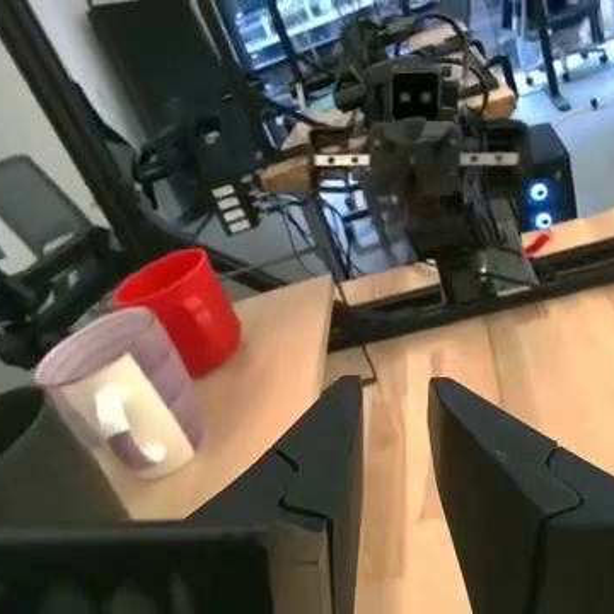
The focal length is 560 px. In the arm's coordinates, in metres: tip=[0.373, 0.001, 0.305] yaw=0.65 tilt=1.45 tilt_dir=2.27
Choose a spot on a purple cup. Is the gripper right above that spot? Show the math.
Purple cup: at (120, 401)
Spot straight below the gripper: below the picture
Offset right in the picture ≈ -0.191 m
Offset up in the picture ≈ 0.179 m
Picture right, in the arm's axes = (cos(yaw), sin(yaw)) = (cos(0.65), sin(0.65)) = (0.796, 0.605)
Picture up, in the arm's axes = (-sin(yaw), cos(yaw)) = (-0.605, 0.796)
Move = offset right · picture right + offset up · picture up = -0.191 · (0.796, 0.605) + 0.179 · (-0.605, 0.796) = (-0.260, 0.027) m
New position = tip + move = (0.373, 0.001) + (-0.260, 0.027) = (0.113, 0.028) m
Distance to move = √((-0.260)² + 0.027²) = 0.261 m
Lined up (within 0.02 m)? 0.261 ≥ 0.02, so no
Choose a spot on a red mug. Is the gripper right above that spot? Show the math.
Red mug: at (181, 307)
Spot straight below the gripper: below the picture
Offset right in the picture ≈ -0.191 m
Offset up in the picture ≈ 0.307 m
Picture right, in the arm's axes = (cos(yaw), sin(yaw)) = (cos(0.65), sin(0.65)) = (0.796, 0.605)
Picture up, in the arm's axes = (-sin(yaw), cos(yaw)) = (-0.605, 0.796)
Move = offset right · picture right + offset up · picture up = -0.191 · (0.796, 0.605) + 0.307 · (-0.605, 0.796) = (-0.338, 0.129) m
New position = tip + move = (0.373, 0.001) + (-0.338, 0.129) = (0.035, 0.130) m
Distance to move = √((-0.338)² + 0.129²) = 0.362 m
Lined up (within 0.02 m)? 0.362 ≥ 0.02, so no
